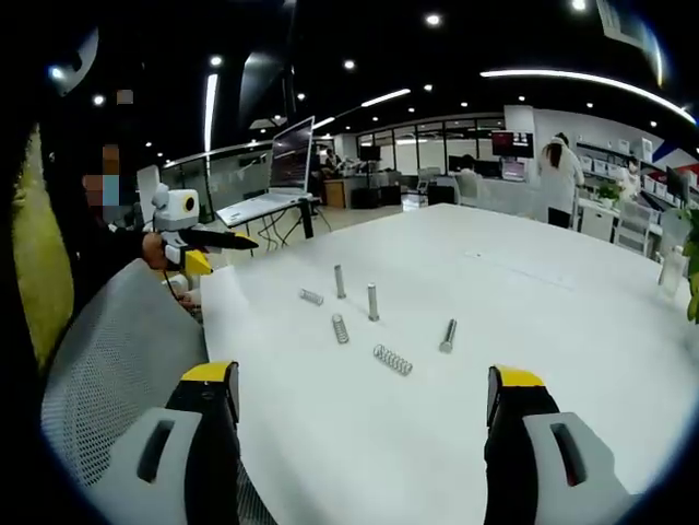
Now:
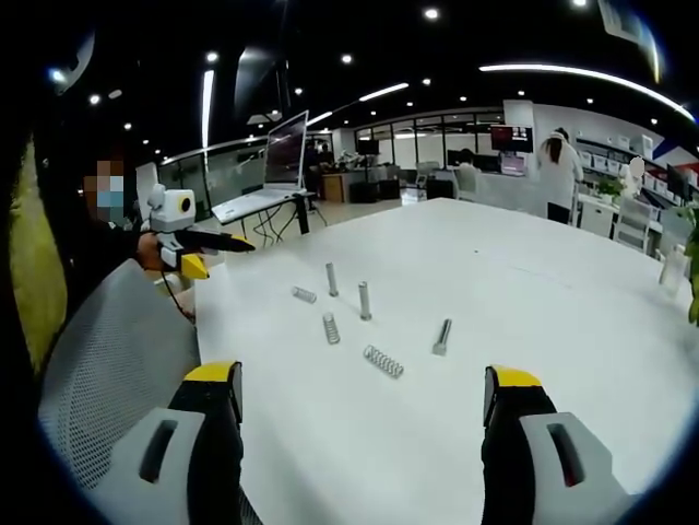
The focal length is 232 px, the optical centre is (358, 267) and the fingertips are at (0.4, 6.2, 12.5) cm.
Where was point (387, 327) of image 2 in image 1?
[394, 327]
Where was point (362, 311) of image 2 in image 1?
[370, 312]
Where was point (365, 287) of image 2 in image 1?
[373, 288]
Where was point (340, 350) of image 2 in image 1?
[348, 349]
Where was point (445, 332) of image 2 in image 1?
[451, 331]
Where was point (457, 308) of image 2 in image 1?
[461, 309]
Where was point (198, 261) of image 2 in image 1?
[201, 258]
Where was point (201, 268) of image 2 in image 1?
[205, 263]
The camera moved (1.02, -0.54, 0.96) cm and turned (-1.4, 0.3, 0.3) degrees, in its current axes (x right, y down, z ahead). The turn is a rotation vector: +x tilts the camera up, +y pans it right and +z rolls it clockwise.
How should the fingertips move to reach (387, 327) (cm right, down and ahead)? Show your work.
Match in image 1: (394, 327)
Lens distortion: small
With the camera's turn undone = (394, 327) rotated by (1.4, -0.3, -0.3) degrees = (393, 321)
Parallax in x = 393 - 387 = 6 px, too small to triangulate
Depth by eye ≈ 31.0 cm
Right of the camera ≈ 4.0 cm
Down from the camera ≈ 8.3 cm
From the fingertips = (right, down, depth) - fingertips = (4.0, 8.3, 31.0) - (0.4, 6.2, 12.5) = (3.6, 2.1, 18.5) cm
Would closing now pinch that exact spot? no
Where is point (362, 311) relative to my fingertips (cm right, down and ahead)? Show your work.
Match in image 1: (370, 312)
Lens distortion: small
With the camera's turn undone = (370, 312) rotated by (1.4, -0.3, -0.3) degrees = (369, 306)
Parallax in x = 369 - 362 = 7 px, too small to triangulate
Depth by eye ≈ 32.7 cm
Right of the camera = (x - centre x) * depth / focal length = (362 - 358) * 32.7 / 232 = 0.6 cm
Down from the camera = (y - centre y) * depth / focal length = (311 - 267) * 32.7 / 232 = 6.2 cm
From the fingertips = (right, down, depth) - fingertips = (0.6, 6.2, 32.7) - (0.4, 6.2, 12.5) = (0.2, 0.0, 20.2) cm
Would closing now pinch that exact spot? no
